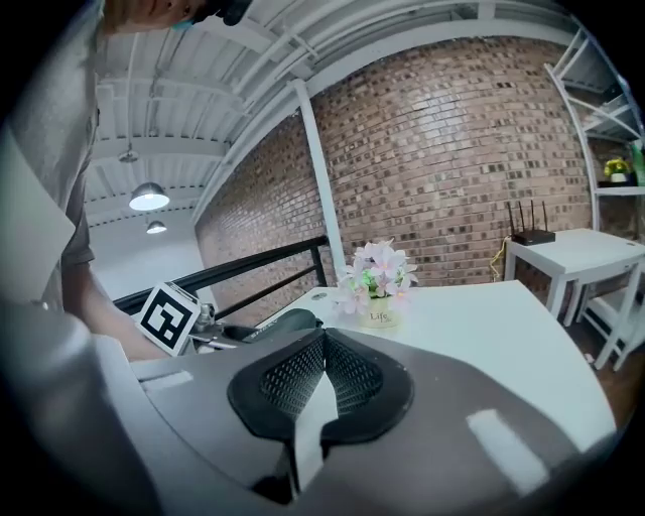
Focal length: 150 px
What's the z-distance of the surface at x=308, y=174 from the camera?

approx. 132.3 centimetres

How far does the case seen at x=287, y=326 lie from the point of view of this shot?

approx. 20.8 centimetres

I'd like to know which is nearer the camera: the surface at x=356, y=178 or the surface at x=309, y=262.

the surface at x=356, y=178

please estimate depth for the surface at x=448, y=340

approx. 22.6 centimetres

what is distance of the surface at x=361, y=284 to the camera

approx. 29.2 centimetres

